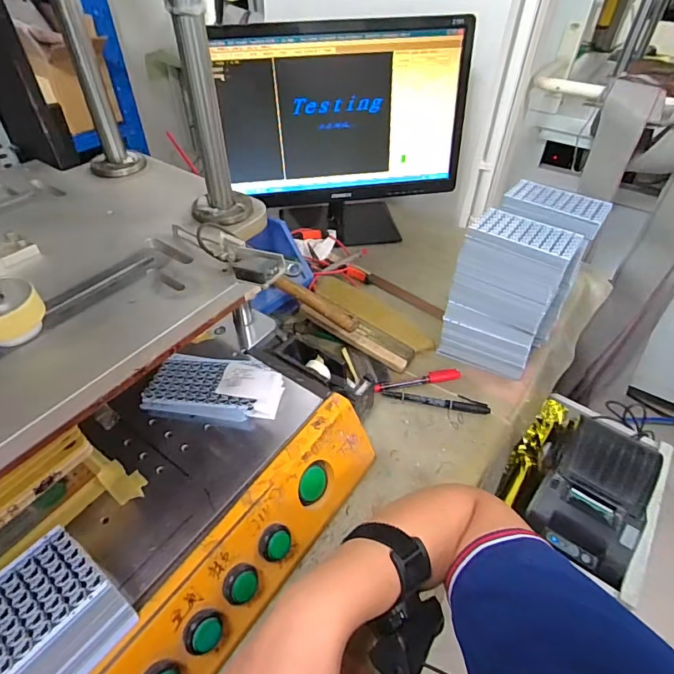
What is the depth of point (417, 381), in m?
0.594
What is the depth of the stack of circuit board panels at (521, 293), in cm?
57.2
